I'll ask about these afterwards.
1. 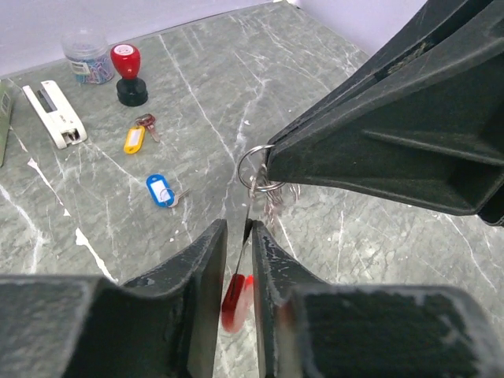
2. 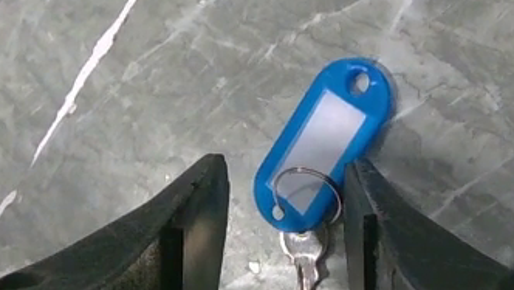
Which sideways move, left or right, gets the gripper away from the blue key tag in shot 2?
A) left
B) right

A) left

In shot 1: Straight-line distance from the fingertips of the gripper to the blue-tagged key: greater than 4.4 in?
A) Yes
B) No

A) Yes

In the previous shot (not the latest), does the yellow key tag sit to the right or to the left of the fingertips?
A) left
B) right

A) left

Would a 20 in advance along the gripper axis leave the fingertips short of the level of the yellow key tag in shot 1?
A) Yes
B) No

B) No

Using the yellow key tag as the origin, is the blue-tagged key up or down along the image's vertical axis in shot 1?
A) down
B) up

A) down

